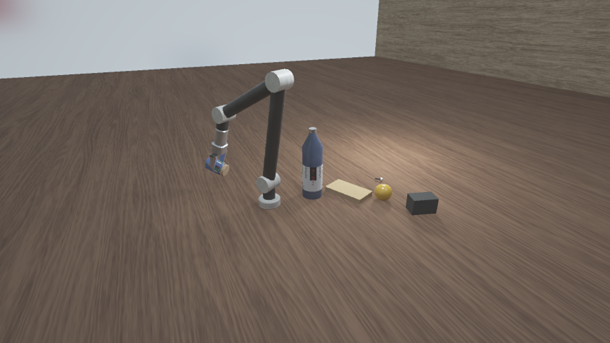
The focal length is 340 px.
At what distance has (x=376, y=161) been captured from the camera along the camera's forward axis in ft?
6.109

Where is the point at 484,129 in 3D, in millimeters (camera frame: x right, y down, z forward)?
(1250, -292, 2364)

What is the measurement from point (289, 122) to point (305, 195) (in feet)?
3.822

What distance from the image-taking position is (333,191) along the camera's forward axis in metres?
1.520

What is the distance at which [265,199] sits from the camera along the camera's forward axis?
141.3 cm

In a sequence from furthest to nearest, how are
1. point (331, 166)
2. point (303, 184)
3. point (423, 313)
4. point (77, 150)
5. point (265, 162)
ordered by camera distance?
1. point (77, 150)
2. point (331, 166)
3. point (303, 184)
4. point (265, 162)
5. point (423, 313)

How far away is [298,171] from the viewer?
174.6cm

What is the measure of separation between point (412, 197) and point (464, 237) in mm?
243

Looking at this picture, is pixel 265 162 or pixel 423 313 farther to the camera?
pixel 265 162

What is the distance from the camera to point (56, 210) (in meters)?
1.410

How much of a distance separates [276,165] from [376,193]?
1.474 ft

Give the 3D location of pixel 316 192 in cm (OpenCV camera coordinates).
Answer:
(5.2, 9.3, 147.5)

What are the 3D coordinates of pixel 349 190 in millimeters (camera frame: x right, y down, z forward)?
(199, 83, 1512)

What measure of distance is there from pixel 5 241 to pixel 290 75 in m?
1.182

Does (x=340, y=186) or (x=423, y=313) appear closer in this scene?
(x=423, y=313)

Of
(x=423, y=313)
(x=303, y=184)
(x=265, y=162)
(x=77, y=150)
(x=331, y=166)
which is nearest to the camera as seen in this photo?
(x=423, y=313)

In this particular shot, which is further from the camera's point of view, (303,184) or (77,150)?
(77,150)

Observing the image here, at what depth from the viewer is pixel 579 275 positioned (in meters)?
1.048

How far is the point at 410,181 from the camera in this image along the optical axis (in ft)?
5.387

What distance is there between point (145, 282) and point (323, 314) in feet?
1.800

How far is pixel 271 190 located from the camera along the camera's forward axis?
4.587 ft

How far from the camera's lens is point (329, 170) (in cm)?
176.0

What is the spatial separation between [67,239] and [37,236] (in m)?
0.128
